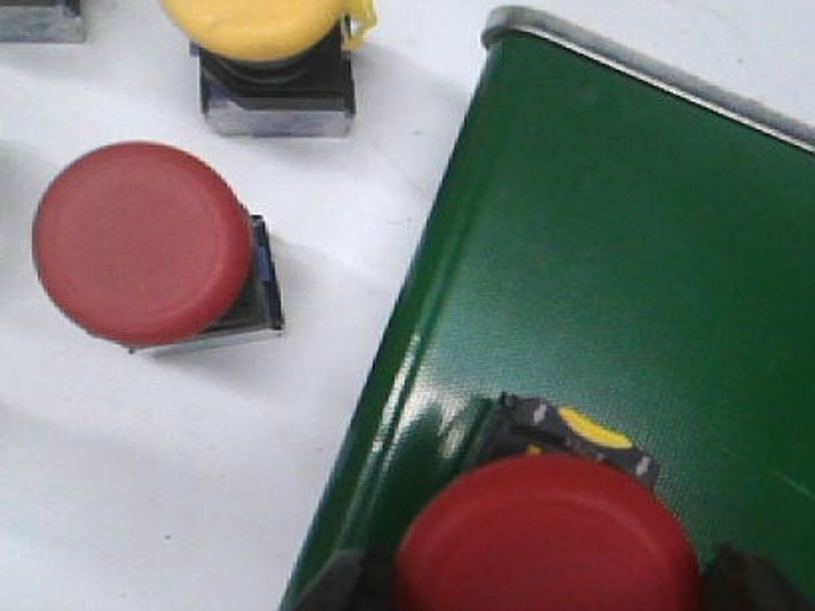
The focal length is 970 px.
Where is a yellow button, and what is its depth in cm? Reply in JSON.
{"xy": [242, 10], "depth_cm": 18.9}
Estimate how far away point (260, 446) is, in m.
0.258
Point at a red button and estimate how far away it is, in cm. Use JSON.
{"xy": [140, 231], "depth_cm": 18.3}
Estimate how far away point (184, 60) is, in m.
0.259
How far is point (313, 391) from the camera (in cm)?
26.1
